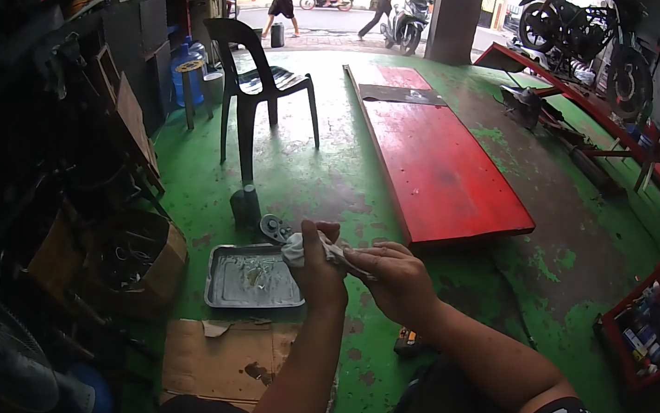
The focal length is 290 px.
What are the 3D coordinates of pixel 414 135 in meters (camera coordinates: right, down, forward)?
(0.445, -0.379, 1.445)

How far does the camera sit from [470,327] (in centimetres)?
32.8

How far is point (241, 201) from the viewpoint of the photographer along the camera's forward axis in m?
1.040

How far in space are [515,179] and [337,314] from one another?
5.084ft

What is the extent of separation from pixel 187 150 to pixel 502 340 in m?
1.768

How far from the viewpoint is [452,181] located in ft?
3.861

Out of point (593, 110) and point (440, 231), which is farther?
point (593, 110)

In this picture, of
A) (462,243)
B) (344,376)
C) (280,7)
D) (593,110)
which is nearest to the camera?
(344,376)

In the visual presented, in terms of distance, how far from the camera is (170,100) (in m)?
1.822

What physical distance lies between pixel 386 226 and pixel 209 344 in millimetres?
826

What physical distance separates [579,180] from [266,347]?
2116mm

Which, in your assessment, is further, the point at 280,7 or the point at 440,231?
the point at 280,7

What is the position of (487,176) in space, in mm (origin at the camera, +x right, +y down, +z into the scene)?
(761, -138, 1229)

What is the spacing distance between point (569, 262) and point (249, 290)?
144.5cm

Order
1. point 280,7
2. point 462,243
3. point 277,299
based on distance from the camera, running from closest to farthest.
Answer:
point 277,299, point 462,243, point 280,7

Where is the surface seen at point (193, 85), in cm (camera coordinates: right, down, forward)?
(-92.3, -77.2, 162.0)

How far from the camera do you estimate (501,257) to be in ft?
3.452

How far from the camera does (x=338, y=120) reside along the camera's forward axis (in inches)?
71.16

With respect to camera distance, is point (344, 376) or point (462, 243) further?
point (462, 243)

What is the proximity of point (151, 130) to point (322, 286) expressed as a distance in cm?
187.9

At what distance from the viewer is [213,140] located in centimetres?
160.7

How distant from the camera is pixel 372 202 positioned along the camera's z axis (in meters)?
1.264

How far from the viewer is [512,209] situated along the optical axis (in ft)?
3.414
